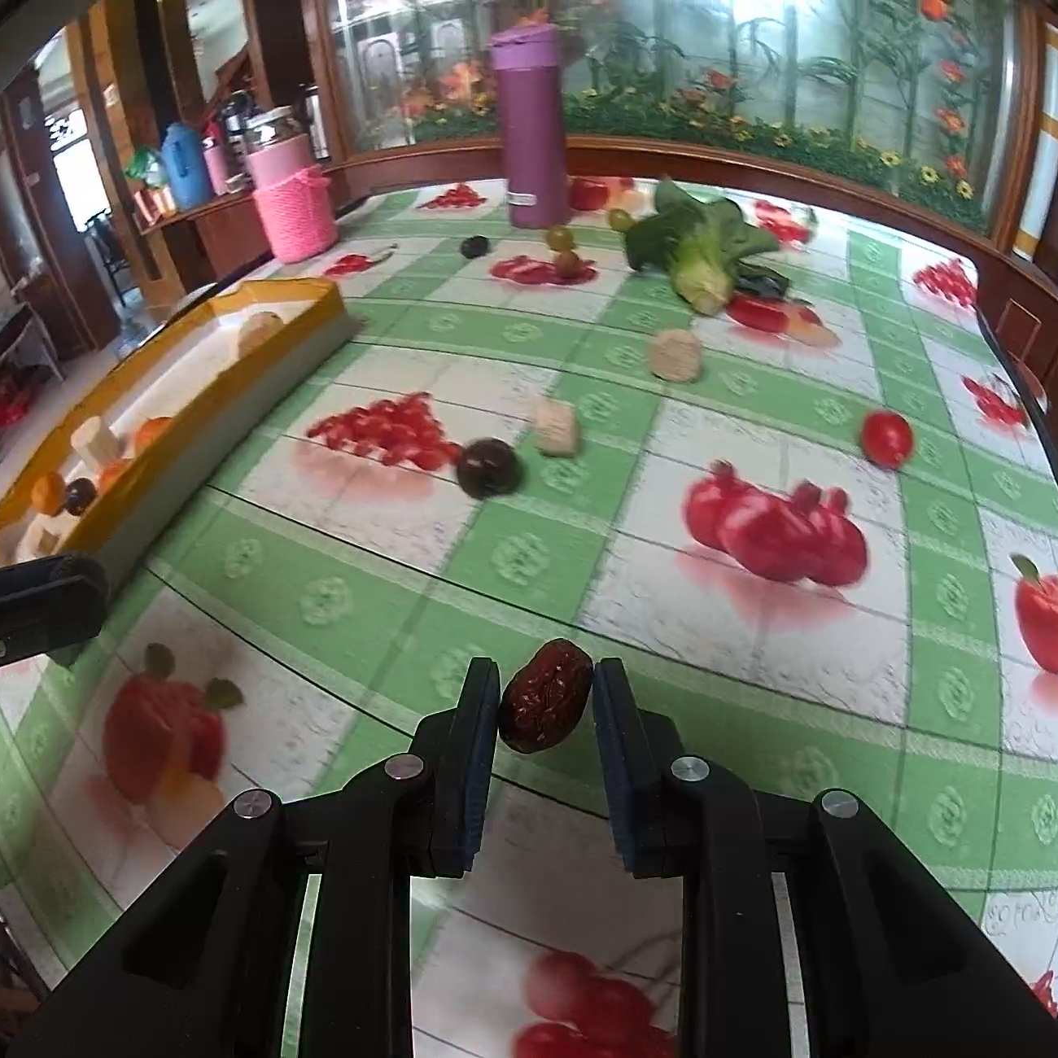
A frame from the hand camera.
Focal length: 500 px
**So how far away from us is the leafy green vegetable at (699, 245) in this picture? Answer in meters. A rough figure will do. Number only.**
0.29

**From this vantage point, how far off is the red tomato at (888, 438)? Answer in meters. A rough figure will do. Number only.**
0.20

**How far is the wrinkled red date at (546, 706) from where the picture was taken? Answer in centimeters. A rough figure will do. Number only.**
11

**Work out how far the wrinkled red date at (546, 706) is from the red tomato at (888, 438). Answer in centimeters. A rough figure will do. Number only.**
21

